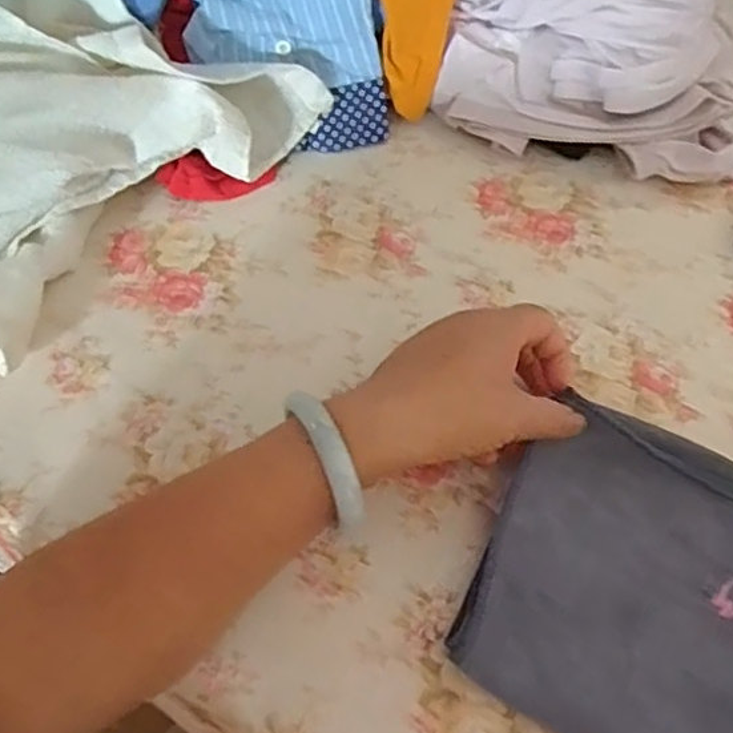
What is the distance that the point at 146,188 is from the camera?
50.2 cm

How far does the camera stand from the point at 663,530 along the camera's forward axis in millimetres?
431

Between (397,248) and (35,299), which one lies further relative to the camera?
(397,248)

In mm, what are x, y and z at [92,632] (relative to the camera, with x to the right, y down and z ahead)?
(-115, 110, 315)

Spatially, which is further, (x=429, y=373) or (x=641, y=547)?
(x=641, y=547)

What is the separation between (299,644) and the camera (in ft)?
1.27

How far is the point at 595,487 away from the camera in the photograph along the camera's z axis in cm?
43.2

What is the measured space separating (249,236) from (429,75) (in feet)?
0.61

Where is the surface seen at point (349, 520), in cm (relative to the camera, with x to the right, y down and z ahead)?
(-0.9, 7.0, 35.6)

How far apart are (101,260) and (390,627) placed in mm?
285

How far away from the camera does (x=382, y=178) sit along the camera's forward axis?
21.63 inches

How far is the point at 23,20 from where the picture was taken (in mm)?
459

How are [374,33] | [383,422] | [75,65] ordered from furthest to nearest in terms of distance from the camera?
[374,33]
[75,65]
[383,422]

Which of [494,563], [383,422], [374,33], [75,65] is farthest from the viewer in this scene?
[374,33]

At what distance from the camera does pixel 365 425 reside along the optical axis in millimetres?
350

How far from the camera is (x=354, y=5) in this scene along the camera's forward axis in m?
0.51

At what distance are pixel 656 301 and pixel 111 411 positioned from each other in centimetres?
35.8

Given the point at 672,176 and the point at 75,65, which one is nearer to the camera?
the point at 75,65

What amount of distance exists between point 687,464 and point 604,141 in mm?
256

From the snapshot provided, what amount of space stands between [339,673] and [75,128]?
1.139 ft

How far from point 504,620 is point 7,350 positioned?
30.4 centimetres

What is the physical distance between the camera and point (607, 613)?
15.83 inches

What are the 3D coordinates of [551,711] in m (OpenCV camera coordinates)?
(0.083, 0.157, 0.376)
